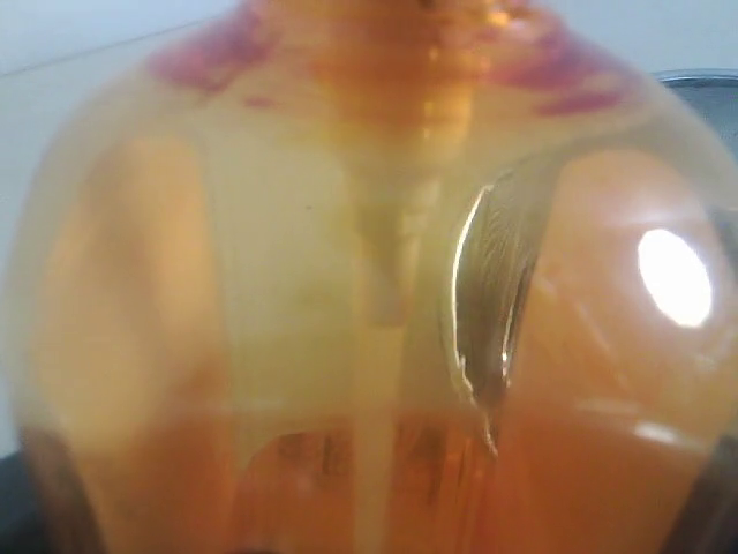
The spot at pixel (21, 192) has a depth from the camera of 35.2 centimeters.
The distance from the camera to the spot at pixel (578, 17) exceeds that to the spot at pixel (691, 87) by 10.7 centimeters.
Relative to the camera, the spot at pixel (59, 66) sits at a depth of 41.3 centimeters.
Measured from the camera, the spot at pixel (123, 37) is 41.4 centimeters away.
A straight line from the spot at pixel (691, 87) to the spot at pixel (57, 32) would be 39.8 centimeters long.
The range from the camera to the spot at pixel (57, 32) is 39.4 centimeters.
